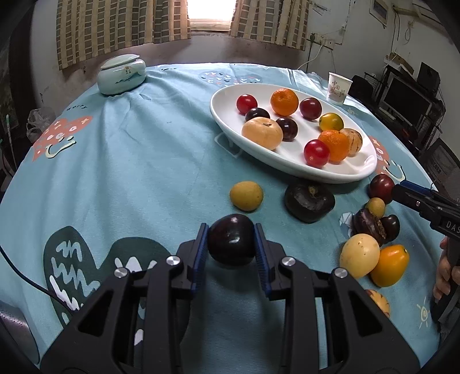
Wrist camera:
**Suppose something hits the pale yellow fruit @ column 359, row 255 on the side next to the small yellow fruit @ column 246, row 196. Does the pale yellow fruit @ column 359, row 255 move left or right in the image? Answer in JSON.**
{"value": "right"}

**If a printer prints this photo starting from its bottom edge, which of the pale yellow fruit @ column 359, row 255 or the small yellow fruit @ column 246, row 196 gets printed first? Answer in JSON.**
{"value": "the pale yellow fruit"}

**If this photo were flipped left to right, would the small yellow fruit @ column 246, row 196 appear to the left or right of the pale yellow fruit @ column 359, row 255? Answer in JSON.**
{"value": "right"}

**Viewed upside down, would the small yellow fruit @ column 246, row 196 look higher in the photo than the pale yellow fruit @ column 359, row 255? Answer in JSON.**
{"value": "no"}

